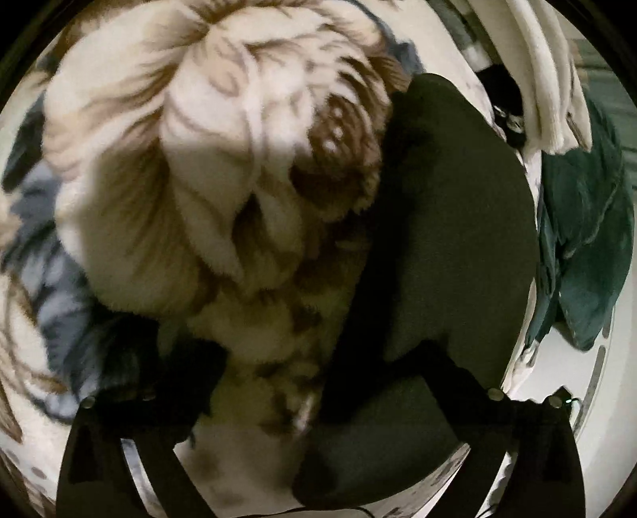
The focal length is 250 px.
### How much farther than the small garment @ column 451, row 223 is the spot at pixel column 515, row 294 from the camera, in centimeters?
2.9 centimeters

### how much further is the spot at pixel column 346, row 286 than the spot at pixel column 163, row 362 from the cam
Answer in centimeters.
3.4 centimeters

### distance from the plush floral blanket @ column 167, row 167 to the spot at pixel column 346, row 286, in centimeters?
8.3 centimeters

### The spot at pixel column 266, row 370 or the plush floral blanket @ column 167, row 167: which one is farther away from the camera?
the spot at pixel column 266, row 370

